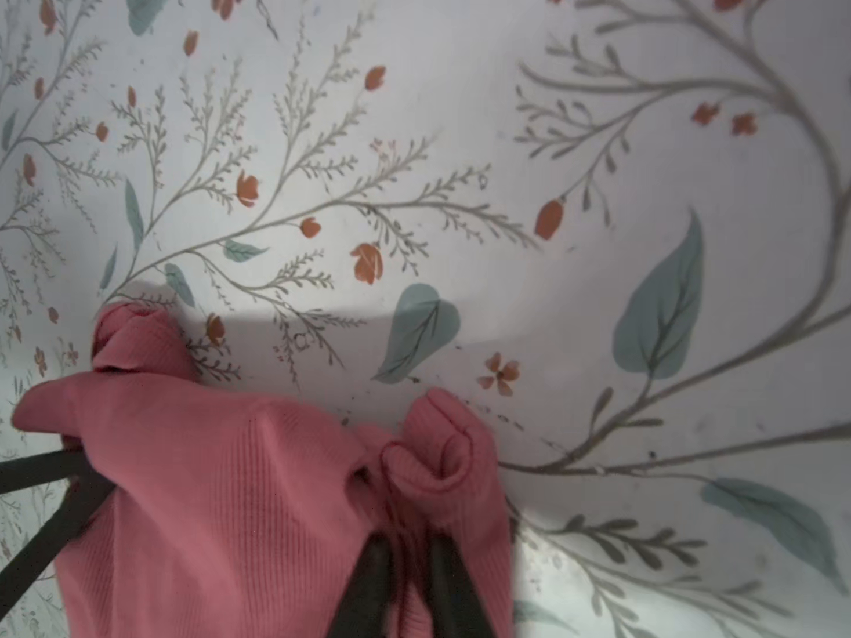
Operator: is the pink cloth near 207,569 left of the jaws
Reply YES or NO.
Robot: YES.
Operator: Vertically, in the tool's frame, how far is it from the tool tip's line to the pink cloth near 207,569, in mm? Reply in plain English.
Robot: In the gripper's own frame, the pink cloth near 207,569's up/down displacement from the approach line is 28 mm down.
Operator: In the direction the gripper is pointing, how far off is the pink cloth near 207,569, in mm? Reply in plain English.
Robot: In the pointing direction, the distance still to close between the jaws and the pink cloth near 207,569 is 18 mm.
